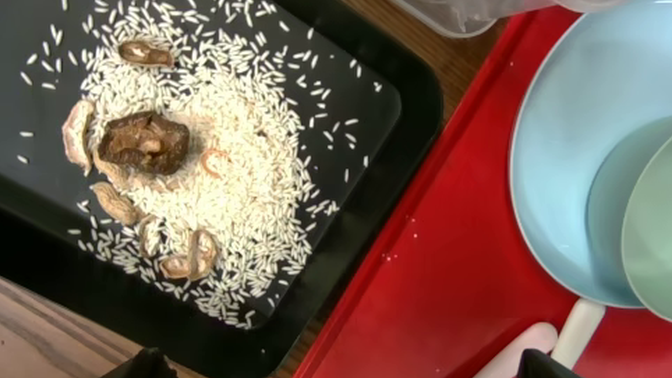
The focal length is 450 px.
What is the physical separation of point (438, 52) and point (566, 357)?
20.6 cm

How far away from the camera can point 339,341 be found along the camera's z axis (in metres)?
0.272

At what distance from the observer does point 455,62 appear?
0.817 feet

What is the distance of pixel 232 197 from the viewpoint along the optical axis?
0.243 m

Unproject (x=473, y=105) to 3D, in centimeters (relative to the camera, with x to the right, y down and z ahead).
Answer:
(7.4, -4.5, 24.5)

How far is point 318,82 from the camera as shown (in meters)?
0.241

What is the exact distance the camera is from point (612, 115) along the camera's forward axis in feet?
0.839

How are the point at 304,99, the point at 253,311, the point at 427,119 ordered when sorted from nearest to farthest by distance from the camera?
the point at 427,119, the point at 304,99, the point at 253,311

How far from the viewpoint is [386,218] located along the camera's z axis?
240 mm

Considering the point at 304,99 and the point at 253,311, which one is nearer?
the point at 304,99

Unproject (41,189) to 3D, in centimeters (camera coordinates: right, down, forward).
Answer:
(-15.4, 0.0, 23.9)

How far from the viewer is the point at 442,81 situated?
250 millimetres

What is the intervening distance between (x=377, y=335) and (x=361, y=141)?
0.119 meters

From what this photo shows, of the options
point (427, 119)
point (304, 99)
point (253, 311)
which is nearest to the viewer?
point (427, 119)

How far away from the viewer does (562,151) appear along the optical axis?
257mm

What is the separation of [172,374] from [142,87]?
0.175m

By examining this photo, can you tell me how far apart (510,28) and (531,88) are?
0.110 feet

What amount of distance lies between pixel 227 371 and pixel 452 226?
0.486 feet

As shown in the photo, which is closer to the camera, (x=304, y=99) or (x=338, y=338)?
(x=304, y=99)

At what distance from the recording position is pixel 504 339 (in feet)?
0.921

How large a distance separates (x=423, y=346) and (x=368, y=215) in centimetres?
10.3

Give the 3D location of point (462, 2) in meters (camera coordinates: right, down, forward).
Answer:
(0.063, -0.093, 0.227)

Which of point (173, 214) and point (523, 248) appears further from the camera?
point (523, 248)
